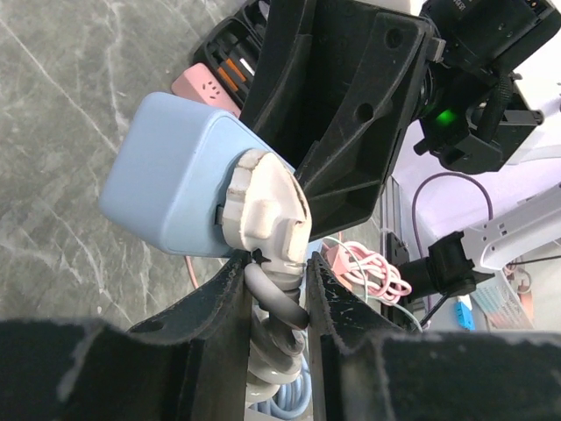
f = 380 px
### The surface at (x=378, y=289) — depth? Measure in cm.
55 centimetres

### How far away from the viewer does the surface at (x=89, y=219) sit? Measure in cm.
28 centimetres

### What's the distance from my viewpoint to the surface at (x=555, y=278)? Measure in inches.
47 inches

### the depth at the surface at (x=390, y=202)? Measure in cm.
79 centimetres

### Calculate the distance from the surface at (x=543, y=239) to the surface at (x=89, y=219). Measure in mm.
518 millimetres

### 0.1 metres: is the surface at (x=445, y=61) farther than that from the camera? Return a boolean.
true

